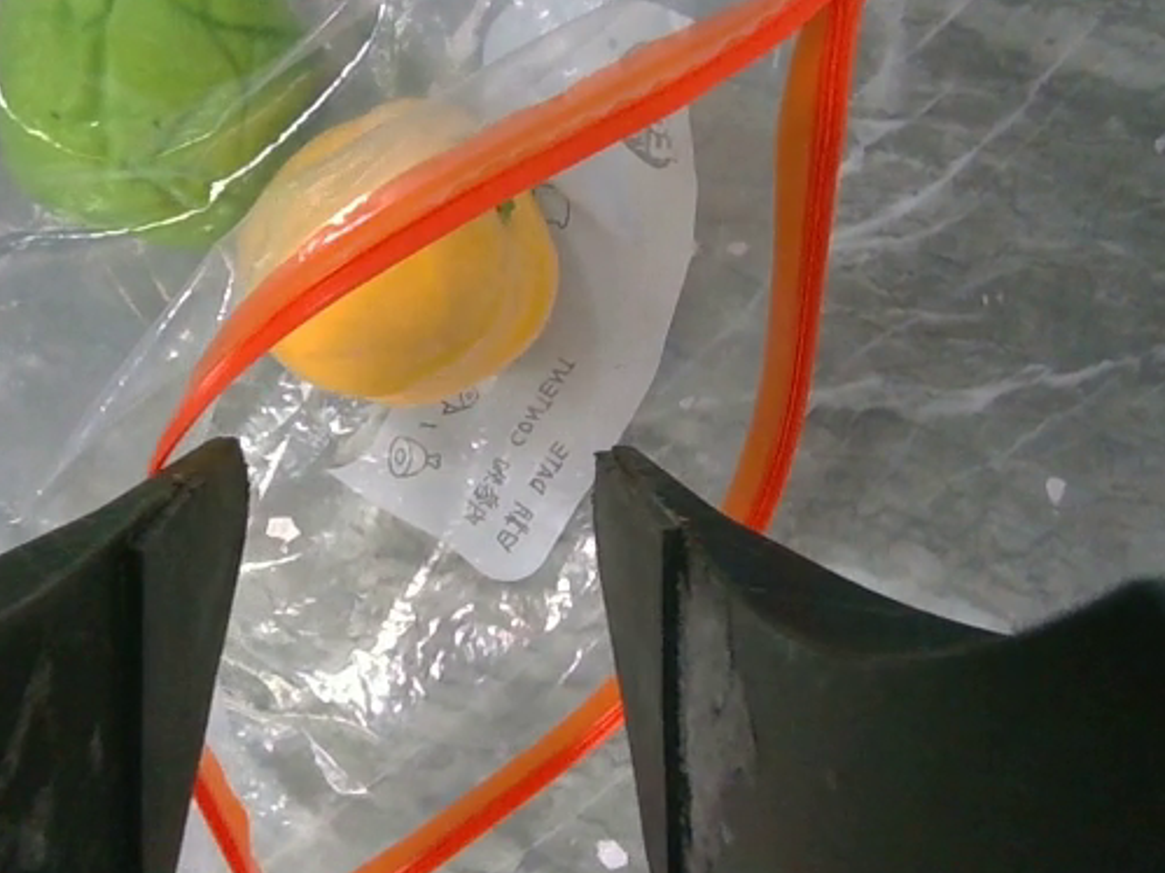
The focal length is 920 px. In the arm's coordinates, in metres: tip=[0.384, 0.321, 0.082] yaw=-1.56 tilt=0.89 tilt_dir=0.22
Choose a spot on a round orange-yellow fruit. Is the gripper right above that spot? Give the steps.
Round orange-yellow fruit: pixel (444, 320)
Going straight down, the gripper lands at: (514, 416)
Error right in the image: about -0.004 m
Error up in the image: about 0.022 m
Image right, in the arm's axes = (cos(yaw), sin(yaw)) = (cos(-1.56), sin(-1.56)) = (0.011, -1.000)
Image up, in the arm's axes = (-sin(yaw), cos(yaw)) = (1.000, 0.011)
Move = error right * image right + error up * image up = -0.004 * (0.011, -1.000) + 0.022 * (1.000, 0.011) = (0.022, 0.004) m
New position = tip + move = (0.384, 0.321) + (0.022, 0.004) = (0.406, 0.325) m
Distance to move = sqrt(0.022^2 + 0.004^2) = 0.022 m
Lined up (within 0.02 m)? 0.022 >= 0.02, so no
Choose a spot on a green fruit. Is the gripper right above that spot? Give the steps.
Green fruit: pixel (138, 43)
Going straight down, the gripper lands at: (514, 416)
Error right in the image: about -0.069 m
Error up in the image: about 0.078 m
Image right, in the arm's axes = (cos(yaw), sin(yaw)) = (cos(-1.56), sin(-1.56)) = (0.011, -1.000)
Image up, in the arm's axes = (-sin(yaw), cos(yaw)) = (1.000, 0.011)
Move = error right * image right + error up * image up = -0.069 * (0.011, -1.000) + 0.078 * (1.000, 0.011) = (0.077, 0.070) m
New position = tip + move = (0.384, 0.321) + (0.077, 0.070) = (0.461, 0.391) m
Distance to move = sqrt(0.077^2 + 0.070^2) = 0.104 m
Lined up (within 0.02 m)? 0.104 >= 0.02, so no
